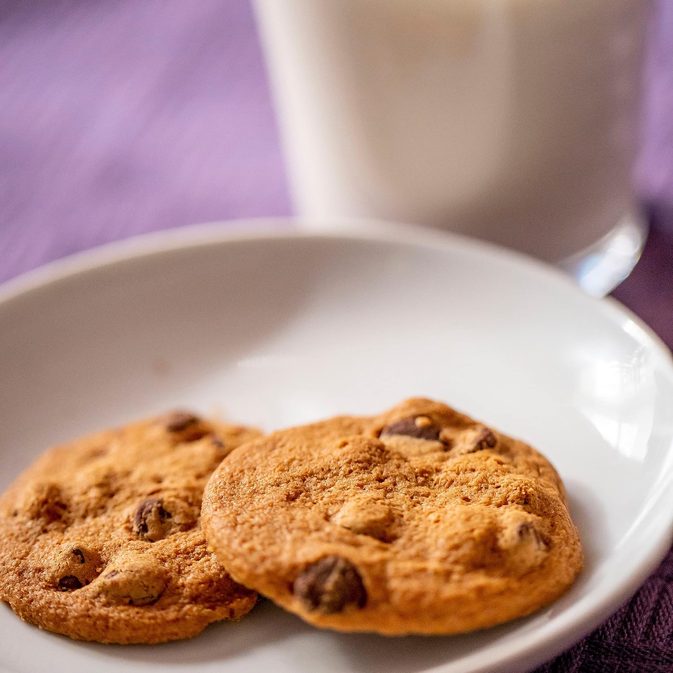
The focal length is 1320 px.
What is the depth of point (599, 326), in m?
0.24
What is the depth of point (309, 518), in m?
0.20
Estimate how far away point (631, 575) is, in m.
0.19
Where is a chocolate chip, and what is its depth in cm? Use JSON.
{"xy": [329, 586], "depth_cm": 18.5}
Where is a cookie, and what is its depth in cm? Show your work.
Position in the image: (395, 523)
Endpoints: (204, 509), (578, 539)
Apparent size = sqrt((578 - 204)^2 + (539 - 509)^2) = 375 px
Real size: about 5.6 cm
Distance = focal length * real size / apparent size = 1320 * 5.6 / 375 = 19.7 cm
